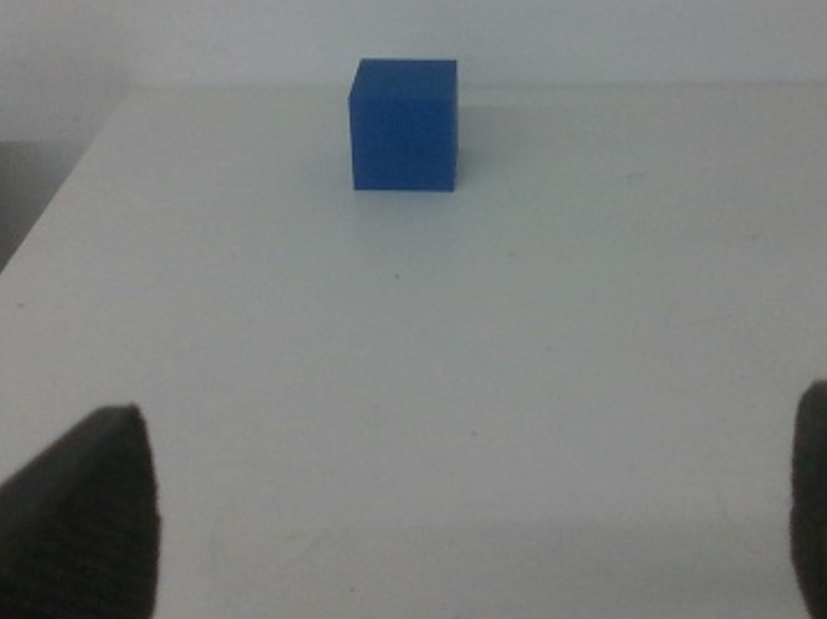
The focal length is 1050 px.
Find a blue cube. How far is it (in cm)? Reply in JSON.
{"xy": [406, 89], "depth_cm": 51.5}
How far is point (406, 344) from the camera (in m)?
0.423
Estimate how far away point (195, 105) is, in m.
0.641
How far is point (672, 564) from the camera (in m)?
0.321
